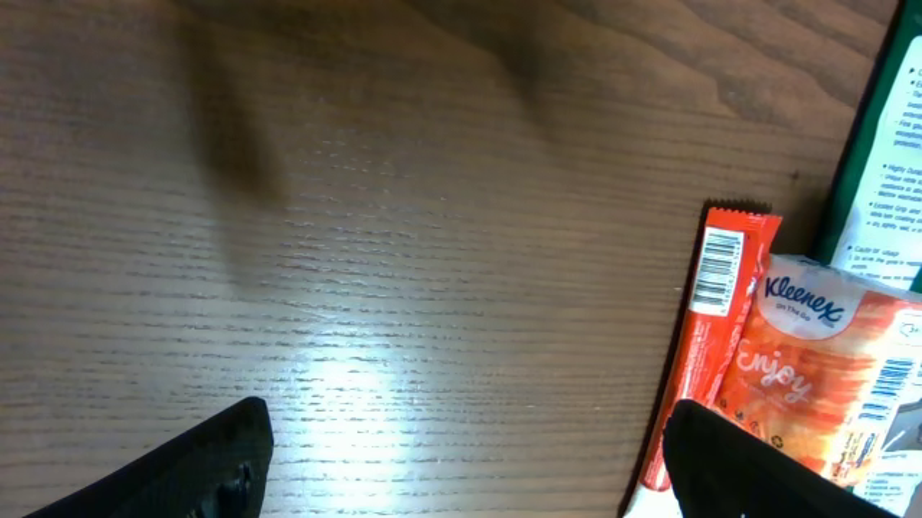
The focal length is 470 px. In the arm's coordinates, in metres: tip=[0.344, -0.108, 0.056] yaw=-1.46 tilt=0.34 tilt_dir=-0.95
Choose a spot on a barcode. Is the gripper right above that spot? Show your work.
Barcode: at (722, 245)
Where the gripper would land: (403, 304)
Offset right in the picture ≈ 0.121 m
Offset up in the picture ≈ 0.015 m
Picture right, in the arm's axes = (cos(yaw), sin(yaw)) = (cos(-1.46), sin(-1.46)) = (0.111, -0.994)
Picture up, in the arm's axes = (-sin(yaw), cos(yaw)) = (0.994, 0.111)
Move = offset right × picture right + offset up × picture up = 0.121 × (0.111, -0.994) + 0.015 × (0.994, 0.111) = (0.028, -0.119) m
Target = tip + move = (0.344, -0.108) + (0.028, -0.119) = (0.372, -0.227) m
Length of the move = √(0.028² + (-0.119)²) = 0.122 m
Lined up (within 0.02 m)? 0.122 ≥ 0.02, so no
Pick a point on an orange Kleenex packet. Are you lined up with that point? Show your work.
Orange Kleenex packet: at (824, 366)
Where the gripper would land: (403, 304)
Offset right in the picture ≈ 0.145 m
Offset up in the picture ≈ -0.023 m
Picture right, in the arm's axes = (cos(yaw), sin(yaw)) = (cos(-1.46), sin(-1.46)) = (0.111, -0.994)
Picture up, in the arm's axes = (-sin(yaw), cos(yaw)) = (0.994, 0.111)
Move = offset right × picture right + offset up × picture up = 0.145 × (0.111, -0.994) + (-0.023) × (0.994, 0.111) = (-0.007, -0.147) m
Target = tip + move = (0.344, -0.108) + (-0.007, -0.147) = (0.337, -0.255) m
Length of the move = √((-0.007)² + (-0.147)²) = 0.147 m
Lined up (within 0.02 m)? 0.147 ≥ 0.02, so no
